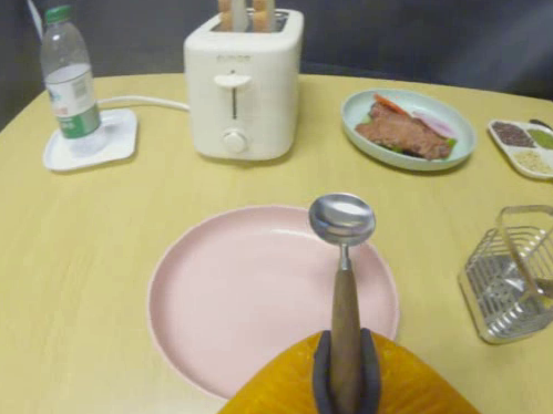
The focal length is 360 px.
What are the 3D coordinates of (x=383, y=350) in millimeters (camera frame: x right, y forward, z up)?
(37, 121, -62)

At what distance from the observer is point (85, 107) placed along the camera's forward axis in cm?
40.7

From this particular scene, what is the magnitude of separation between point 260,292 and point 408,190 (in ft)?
0.774

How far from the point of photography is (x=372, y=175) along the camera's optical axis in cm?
44.4

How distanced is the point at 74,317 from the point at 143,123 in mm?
346

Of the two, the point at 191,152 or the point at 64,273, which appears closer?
the point at 64,273

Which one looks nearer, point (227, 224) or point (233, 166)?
point (227, 224)

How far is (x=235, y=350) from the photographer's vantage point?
10.66 inches

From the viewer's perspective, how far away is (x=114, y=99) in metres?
0.543

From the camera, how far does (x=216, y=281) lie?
0.317m

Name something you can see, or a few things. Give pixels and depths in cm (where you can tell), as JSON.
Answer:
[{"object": "spoon", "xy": [344, 267]}, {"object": "plate", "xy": [237, 295], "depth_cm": 30.9}]

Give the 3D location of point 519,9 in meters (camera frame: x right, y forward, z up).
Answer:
(0.512, 0.554, 0.512)

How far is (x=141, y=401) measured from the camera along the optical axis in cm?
23.7

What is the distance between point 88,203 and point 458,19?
2.601 ft

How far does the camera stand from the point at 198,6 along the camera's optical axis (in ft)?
2.172

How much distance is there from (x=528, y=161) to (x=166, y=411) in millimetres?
587

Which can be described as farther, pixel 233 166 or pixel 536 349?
pixel 233 166

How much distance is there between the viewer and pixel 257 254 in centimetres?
34.1
